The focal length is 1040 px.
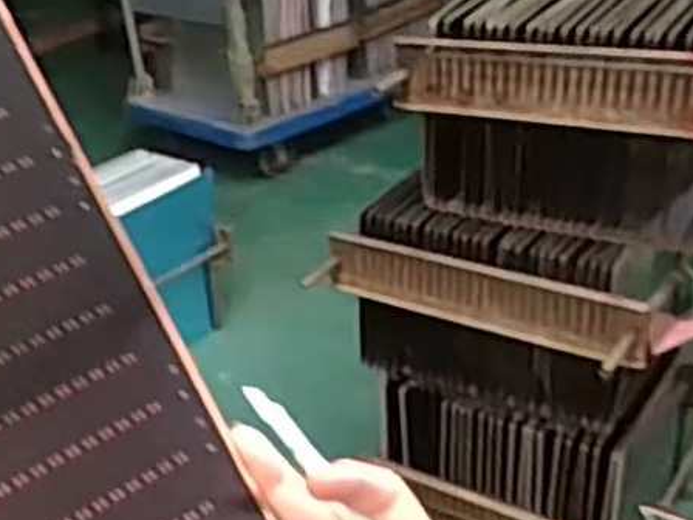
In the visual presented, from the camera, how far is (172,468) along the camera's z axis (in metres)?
0.36

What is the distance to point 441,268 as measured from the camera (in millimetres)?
1381

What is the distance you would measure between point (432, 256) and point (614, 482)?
371mm

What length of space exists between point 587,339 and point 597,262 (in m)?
0.10

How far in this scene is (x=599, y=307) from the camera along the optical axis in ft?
4.21

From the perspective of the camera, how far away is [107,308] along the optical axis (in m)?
0.36

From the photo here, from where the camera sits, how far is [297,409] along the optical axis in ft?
7.42

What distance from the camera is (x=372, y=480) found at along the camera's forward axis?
38.1 cm

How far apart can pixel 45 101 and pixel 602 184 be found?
963mm

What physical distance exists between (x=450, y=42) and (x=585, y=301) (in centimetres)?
34.0

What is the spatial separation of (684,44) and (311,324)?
1260 millimetres

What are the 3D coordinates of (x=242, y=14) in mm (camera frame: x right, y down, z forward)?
(-282, -637, 2764)

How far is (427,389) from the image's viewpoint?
1.50 meters

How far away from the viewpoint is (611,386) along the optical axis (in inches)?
52.89

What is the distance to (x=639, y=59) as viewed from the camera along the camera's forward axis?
3.838 feet

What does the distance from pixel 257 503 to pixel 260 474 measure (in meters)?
0.01

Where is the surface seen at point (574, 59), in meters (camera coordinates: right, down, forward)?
(0.237, -0.213, 1.204)

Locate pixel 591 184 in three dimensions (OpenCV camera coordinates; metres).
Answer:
(0.269, -0.082, 1.261)
